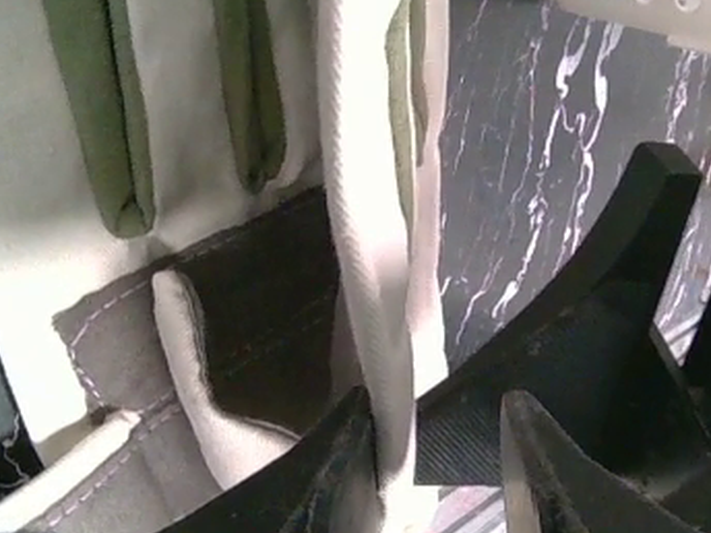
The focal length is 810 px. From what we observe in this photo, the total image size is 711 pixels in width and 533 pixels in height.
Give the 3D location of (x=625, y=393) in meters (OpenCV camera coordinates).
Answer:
(0.072, 0.034, 0.210)

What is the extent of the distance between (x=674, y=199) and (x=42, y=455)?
0.153 m

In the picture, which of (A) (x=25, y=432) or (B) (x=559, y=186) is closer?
(A) (x=25, y=432)

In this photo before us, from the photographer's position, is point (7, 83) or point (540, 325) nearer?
point (7, 83)

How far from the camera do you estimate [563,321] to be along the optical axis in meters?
0.198

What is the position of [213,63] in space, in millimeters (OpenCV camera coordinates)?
(-28, -41, 169)

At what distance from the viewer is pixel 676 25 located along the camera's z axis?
0.896 ft

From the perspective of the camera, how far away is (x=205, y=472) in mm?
210

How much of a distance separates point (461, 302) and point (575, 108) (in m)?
0.107

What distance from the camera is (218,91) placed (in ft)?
0.566

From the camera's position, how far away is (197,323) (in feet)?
0.597

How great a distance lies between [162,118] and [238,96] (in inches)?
0.78

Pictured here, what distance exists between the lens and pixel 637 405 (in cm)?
21.0

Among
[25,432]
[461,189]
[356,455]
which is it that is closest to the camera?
[356,455]

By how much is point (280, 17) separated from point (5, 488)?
0.116m

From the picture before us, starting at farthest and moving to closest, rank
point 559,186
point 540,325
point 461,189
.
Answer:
point 559,186, point 461,189, point 540,325

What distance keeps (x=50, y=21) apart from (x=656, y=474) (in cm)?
16.8

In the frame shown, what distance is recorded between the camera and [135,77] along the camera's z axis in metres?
0.154

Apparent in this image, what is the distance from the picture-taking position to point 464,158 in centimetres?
29.3

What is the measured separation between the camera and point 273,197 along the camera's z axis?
198 mm

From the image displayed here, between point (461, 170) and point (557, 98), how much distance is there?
0.075 metres

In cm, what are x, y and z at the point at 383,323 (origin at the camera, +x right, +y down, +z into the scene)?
(0.5, 0.9, 12.8)

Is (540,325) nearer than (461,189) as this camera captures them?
Yes
